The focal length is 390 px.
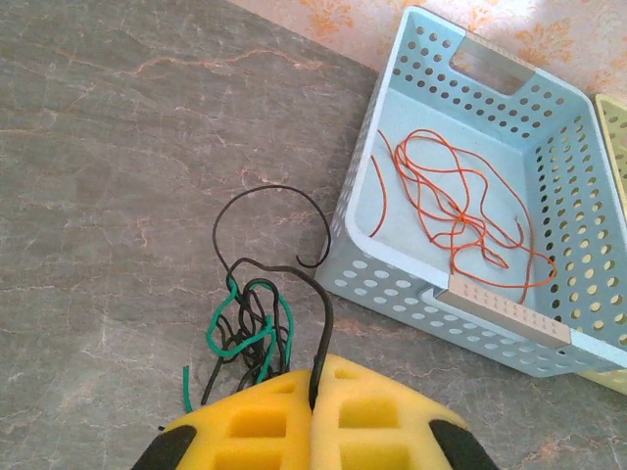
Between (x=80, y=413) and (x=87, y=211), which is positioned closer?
(x=80, y=413)

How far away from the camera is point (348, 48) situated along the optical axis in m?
0.432

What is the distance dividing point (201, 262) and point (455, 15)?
34.3 centimetres

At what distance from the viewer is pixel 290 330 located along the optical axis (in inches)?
9.66

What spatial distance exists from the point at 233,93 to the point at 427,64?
0.203 meters

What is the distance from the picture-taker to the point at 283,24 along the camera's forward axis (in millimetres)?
428

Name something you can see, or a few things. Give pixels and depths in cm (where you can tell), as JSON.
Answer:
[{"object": "black cable", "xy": [328, 316]}, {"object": "blue basket", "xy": [411, 279], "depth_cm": 22.5}]

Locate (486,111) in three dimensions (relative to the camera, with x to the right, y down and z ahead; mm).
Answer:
(194, -136, 418)

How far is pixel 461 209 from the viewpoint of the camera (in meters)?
0.362

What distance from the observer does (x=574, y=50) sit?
0.377m

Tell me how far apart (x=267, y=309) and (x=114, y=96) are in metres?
0.213

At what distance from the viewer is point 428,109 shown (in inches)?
16.83

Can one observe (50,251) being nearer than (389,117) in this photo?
Yes

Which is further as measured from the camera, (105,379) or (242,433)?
(105,379)

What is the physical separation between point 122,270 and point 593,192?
1.228 feet

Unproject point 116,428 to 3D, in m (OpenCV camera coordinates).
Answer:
(-0.101, 0.101, 0.200)

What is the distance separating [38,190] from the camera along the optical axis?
0.251 metres

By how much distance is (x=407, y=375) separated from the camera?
0.265 metres
